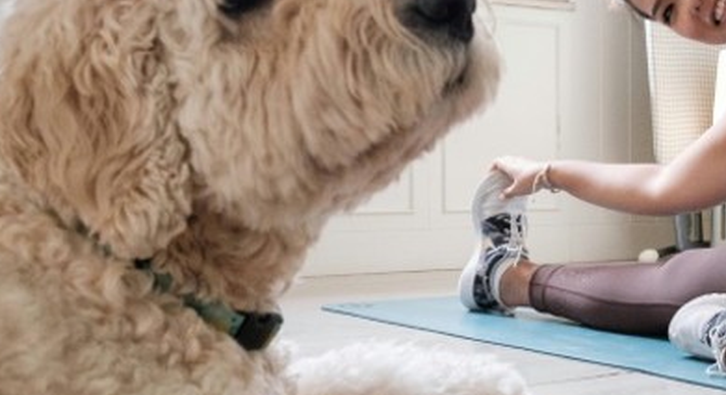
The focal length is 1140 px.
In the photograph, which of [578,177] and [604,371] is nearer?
[604,371]

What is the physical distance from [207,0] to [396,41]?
0.57 feet

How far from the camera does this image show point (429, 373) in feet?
4.59

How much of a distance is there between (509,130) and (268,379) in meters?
3.61

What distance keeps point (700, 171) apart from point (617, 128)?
7.91 feet

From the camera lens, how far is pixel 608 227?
195 inches

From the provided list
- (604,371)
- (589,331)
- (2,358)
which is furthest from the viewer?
(589,331)

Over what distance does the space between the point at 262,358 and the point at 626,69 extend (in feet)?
13.6

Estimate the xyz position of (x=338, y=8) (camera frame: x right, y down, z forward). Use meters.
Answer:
(-0.02, -0.17, 1.04)

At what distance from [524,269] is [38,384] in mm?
2191

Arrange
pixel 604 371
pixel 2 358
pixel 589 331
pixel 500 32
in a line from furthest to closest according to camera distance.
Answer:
pixel 500 32 → pixel 589 331 → pixel 604 371 → pixel 2 358

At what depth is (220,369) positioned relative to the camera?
101cm

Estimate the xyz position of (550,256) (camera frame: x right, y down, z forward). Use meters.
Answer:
(0.79, 0.25, 4.76)

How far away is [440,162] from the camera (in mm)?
4418

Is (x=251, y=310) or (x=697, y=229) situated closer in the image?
(x=251, y=310)

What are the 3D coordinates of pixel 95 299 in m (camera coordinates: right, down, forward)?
(-0.23, 0.09, 1.01)

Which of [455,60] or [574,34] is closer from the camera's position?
[455,60]

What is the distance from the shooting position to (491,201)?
3.04 metres

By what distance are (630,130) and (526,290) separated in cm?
223

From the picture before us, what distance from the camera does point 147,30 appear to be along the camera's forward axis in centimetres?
104

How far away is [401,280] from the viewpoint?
424 cm

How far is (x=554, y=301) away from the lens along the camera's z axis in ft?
9.48

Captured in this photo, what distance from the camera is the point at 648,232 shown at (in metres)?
5.11
